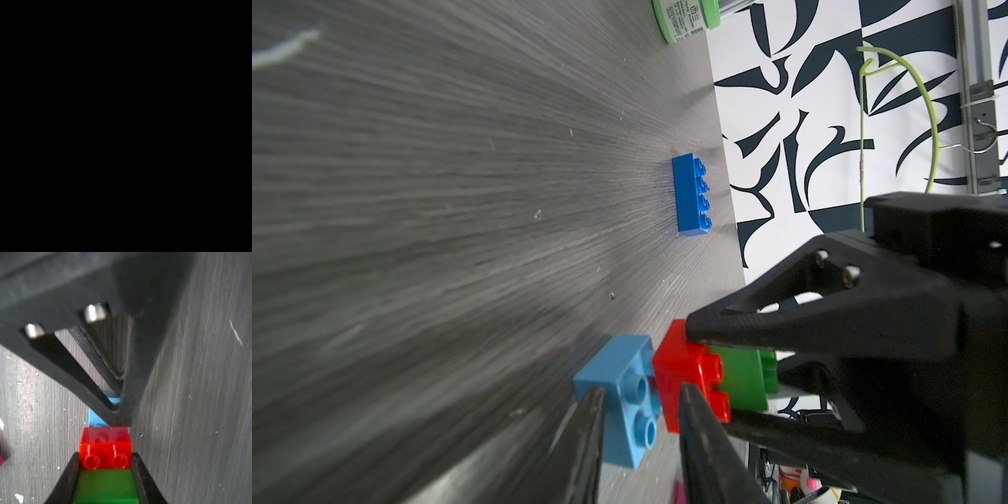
[request] How far are the fingers' ends from the green brick at (x=105, y=485)? Give it in centimetres. Just the number.
[reply] 2.2
[request] What's the planar correction from the current tool axis to the red brick at (x=105, y=443)? Give it in centimetres. Just the number. Count right and down as positive.
[reply] -0.4, -2.0
